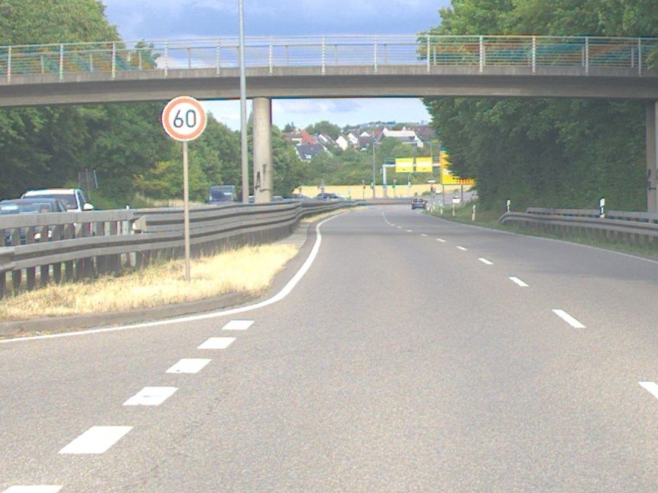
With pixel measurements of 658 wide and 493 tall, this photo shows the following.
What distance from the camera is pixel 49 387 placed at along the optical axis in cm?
1852

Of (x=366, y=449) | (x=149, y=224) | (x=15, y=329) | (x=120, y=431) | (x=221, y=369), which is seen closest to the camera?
(x=366, y=449)

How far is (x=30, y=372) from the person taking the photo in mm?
20156

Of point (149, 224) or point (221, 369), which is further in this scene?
point (149, 224)

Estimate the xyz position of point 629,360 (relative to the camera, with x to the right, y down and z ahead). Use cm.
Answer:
(258, 97, 2194)

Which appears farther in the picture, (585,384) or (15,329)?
(15,329)

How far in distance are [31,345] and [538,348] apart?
4565mm

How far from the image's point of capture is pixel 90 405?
683 inches

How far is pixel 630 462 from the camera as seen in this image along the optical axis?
1396 cm

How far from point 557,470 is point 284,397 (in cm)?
483

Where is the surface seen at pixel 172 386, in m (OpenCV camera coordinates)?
(-1.14, 1.01, 18.72)

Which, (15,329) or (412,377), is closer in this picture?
(412,377)

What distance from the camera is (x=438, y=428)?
51.4 feet

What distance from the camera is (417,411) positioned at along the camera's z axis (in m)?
16.8

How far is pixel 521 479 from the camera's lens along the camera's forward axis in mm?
13126

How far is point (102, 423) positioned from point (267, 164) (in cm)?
5947

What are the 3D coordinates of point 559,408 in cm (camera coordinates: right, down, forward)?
(154, 108, 1717)

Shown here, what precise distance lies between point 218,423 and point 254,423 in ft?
0.72

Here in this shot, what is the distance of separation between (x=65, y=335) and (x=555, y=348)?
15.2ft

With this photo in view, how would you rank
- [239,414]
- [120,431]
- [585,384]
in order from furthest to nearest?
1. [585,384]
2. [239,414]
3. [120,431]

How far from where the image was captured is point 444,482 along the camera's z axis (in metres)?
12.9

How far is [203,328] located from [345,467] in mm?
12362

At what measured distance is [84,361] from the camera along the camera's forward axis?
21.1m
